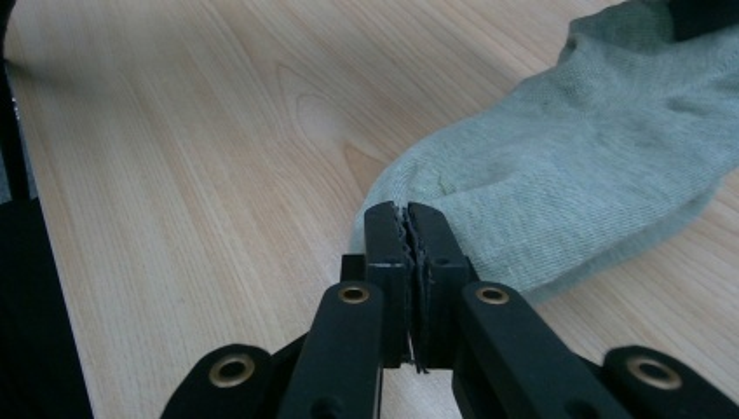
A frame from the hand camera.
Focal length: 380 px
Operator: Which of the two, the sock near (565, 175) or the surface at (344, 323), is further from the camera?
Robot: sock near (565, 175)
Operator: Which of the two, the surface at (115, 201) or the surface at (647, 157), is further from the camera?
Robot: surface at (115, 201)
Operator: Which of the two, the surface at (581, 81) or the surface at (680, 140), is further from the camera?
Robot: surface at (581, 81)
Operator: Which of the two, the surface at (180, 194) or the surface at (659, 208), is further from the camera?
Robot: surface at (180, 194)
